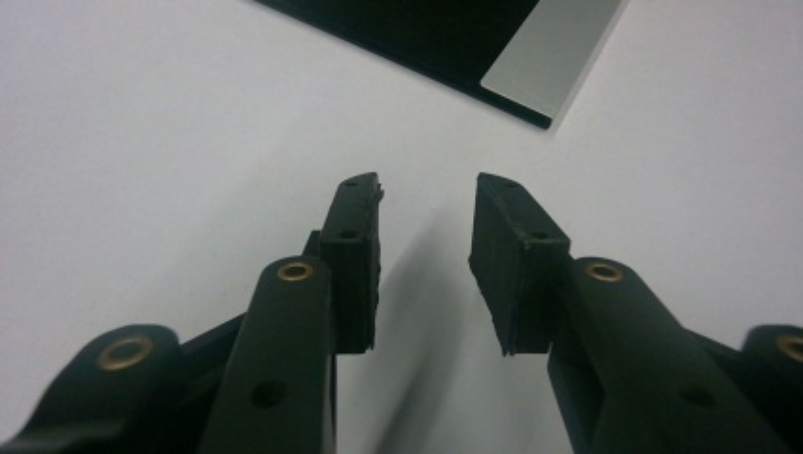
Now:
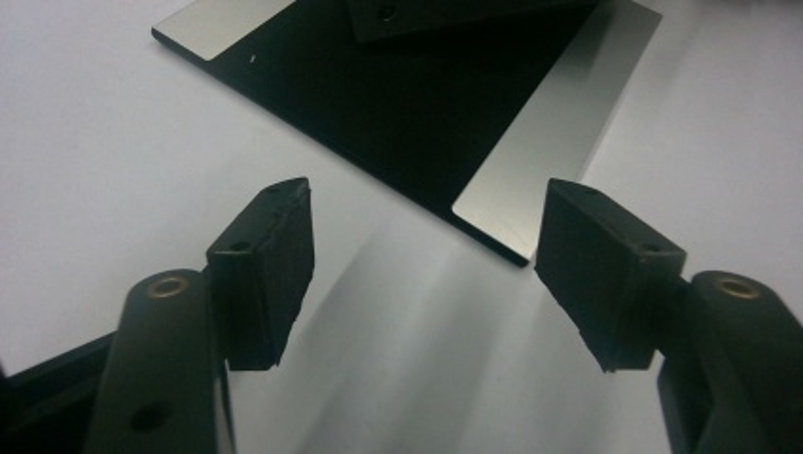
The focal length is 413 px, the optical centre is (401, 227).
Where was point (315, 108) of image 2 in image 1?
[354, 17]
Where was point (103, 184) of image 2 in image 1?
[190, 87]
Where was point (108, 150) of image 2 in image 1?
[190, 63]
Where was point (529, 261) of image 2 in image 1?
[551, 120]
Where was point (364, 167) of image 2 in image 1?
[401, 59]
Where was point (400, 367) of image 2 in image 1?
[447, 200]
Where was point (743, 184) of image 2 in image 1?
[750, 50]
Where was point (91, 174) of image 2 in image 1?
[180, 81]
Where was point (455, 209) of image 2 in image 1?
[482, 82]
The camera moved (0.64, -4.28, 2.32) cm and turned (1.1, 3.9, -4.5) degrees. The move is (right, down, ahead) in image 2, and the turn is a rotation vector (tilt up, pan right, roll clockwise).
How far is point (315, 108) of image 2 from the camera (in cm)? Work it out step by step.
In image 1: (354, 17)
Lens distortion: small
Without the rotation = (354, 17) rotated by (-1.1, -3.9, 4.5) degrees = (342, 21)
Shift in y = 21 - 108 = -87 px
Pixels from centre = 21 - 227 = -206 px
Depth = (focal length × move down - pixels from centre × move ahead) / shift = (413 × (-4.28) - (-206) × 2.32) / (-87) = (-1767.64 - (-477.92)) / (-87) = -1289.72 / (-87) = 14.8 cm
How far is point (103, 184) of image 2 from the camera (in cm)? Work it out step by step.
In image 1: (190, 87)
Lens distortion: small
Without the rotation = (190, 87) rotated by (-1.1, -3.9, 4.5) degrees = (167, 73)
Shift in y = 73 - 184 = -111 px
Pixels from centre = 73 - 227 = -154 px
Depth = (focal length × move down - pixels from centre × move ahead) / shift = (413 × (-4.28) - (-154) × 2.32) / (-111) = (-1767.64 - (-357.28)) / (-111) = -1410.36 / (-111) = 12.7 cm
